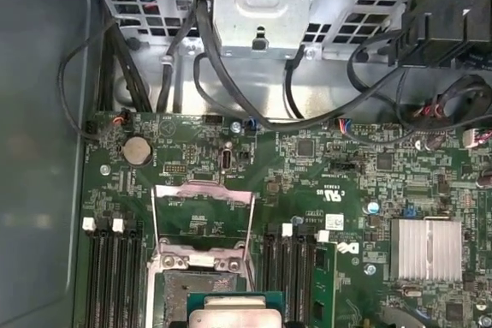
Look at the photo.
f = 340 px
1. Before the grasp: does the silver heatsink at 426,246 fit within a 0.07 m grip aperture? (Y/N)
Y.
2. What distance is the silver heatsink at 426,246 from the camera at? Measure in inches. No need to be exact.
It's about 9 in away.
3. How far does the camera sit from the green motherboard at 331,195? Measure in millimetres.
I'd say 246 mm.
